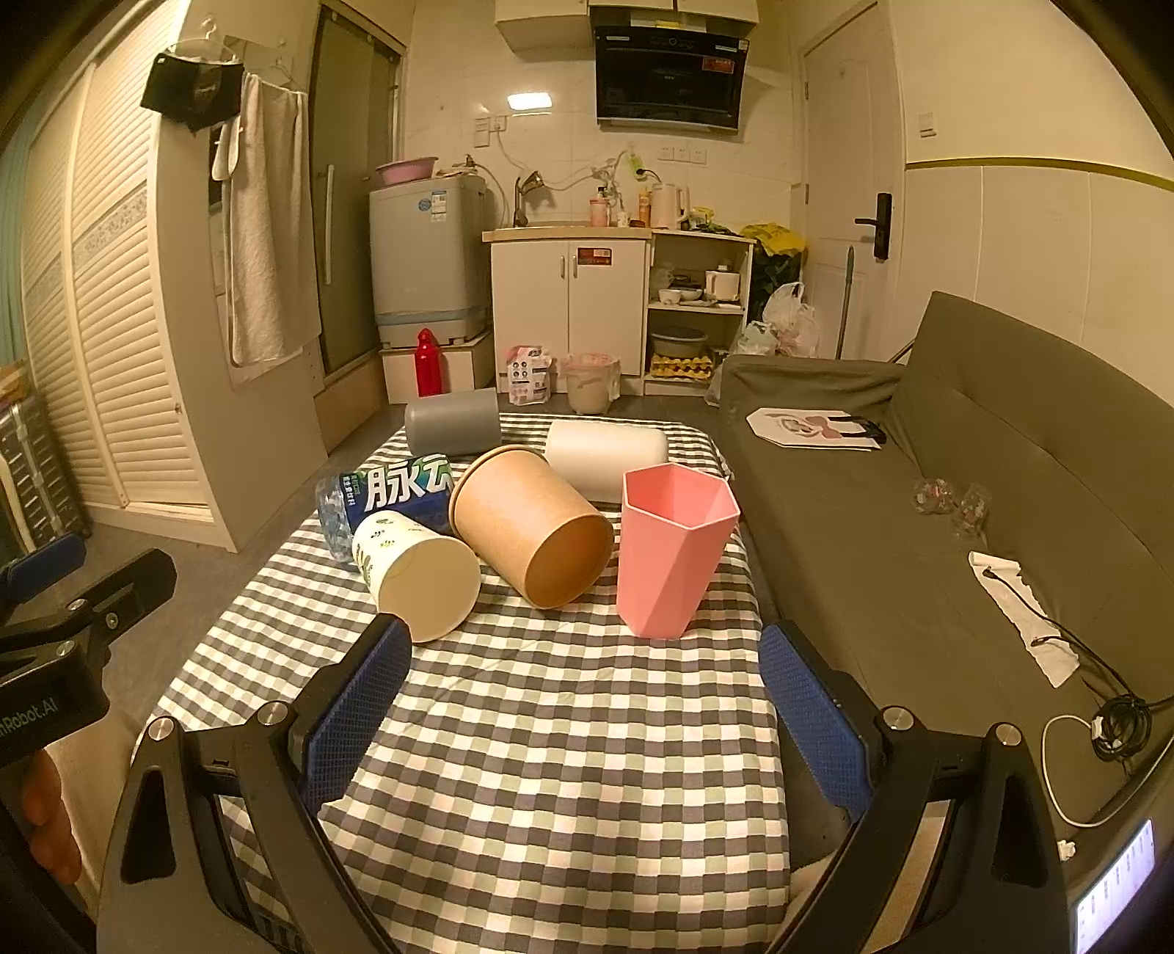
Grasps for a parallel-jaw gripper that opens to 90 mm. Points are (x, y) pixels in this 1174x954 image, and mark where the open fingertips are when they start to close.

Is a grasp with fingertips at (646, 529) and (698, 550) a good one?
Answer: No

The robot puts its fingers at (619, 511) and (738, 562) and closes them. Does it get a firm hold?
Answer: Yes

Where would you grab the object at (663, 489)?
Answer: [[602, 523], [748, 544]]

